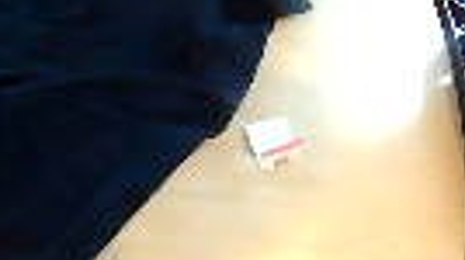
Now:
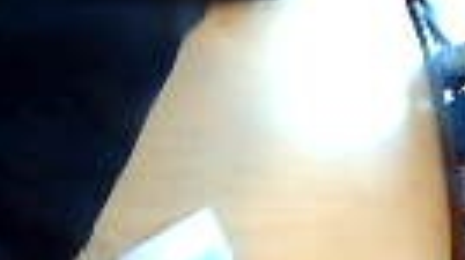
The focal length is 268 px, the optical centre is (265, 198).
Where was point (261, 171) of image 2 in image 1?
[304, 95]
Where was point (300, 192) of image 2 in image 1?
[325, 108]
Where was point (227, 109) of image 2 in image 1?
[288, 67]
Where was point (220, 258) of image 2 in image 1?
[283, 128]
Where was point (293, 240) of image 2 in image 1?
[321, 130]
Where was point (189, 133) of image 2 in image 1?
[271, 77]
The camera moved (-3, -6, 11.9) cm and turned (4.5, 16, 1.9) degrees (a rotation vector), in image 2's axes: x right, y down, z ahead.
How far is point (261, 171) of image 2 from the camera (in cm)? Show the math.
In image 1: (304, 95)
Lens distortion: too large to triangulate
Depth ≈ 10.8 cm
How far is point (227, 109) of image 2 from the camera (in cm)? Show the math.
In image 1: (288, 67)
Lens distortion: too large to triangulate
Depth ≈ 10.0 cm
